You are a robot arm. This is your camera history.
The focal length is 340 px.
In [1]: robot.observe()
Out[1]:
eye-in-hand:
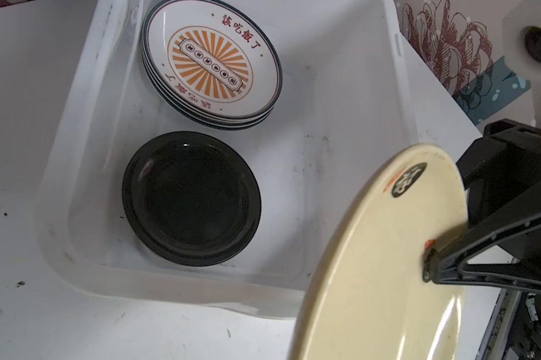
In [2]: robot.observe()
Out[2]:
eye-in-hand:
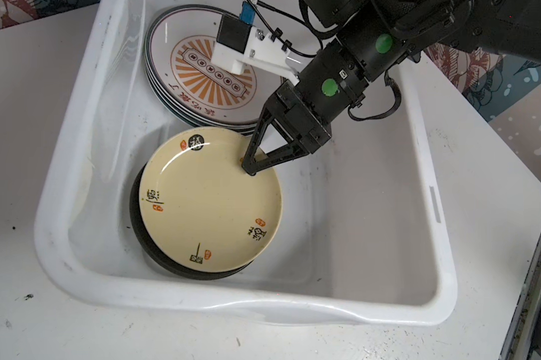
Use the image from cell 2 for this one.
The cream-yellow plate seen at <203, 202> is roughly 13.9 cm across.
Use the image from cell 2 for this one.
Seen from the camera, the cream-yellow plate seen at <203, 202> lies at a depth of 37.7 cm.
